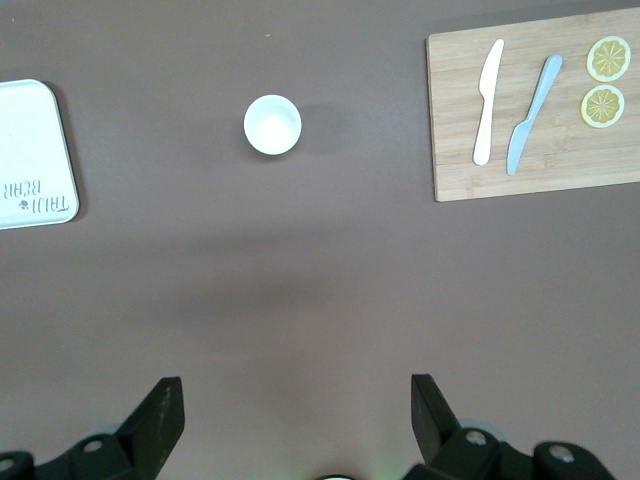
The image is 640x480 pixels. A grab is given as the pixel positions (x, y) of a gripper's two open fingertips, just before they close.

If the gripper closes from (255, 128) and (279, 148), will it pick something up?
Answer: No

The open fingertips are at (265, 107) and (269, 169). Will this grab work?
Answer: No

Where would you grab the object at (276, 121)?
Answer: [[259, 155], [294, 98]]

